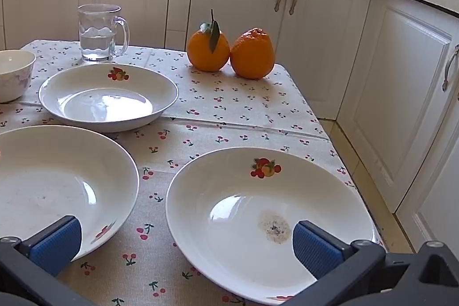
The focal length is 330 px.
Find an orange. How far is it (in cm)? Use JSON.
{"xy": [252, 58], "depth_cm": 55.8}
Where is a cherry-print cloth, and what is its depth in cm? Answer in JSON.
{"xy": [139, 269], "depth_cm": 23.3}
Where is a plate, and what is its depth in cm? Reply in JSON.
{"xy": [26, 177], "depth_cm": 29.1}
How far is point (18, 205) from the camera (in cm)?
26.1
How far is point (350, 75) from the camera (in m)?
1.347
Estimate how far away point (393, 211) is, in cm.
95.8
